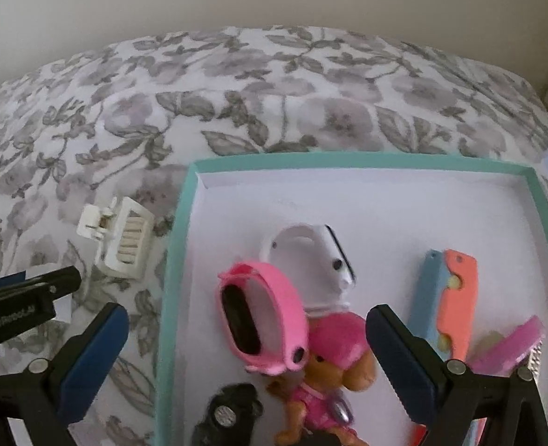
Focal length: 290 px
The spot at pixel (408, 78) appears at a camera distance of 0.268 m.
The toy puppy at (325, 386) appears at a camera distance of 0.122 m.
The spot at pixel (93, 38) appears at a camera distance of 0.370 m.
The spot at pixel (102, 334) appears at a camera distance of 0.077 m.
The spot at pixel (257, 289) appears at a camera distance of 0.168 m.
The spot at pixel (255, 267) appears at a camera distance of 0.143 m.
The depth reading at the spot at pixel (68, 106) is 0.293 m.
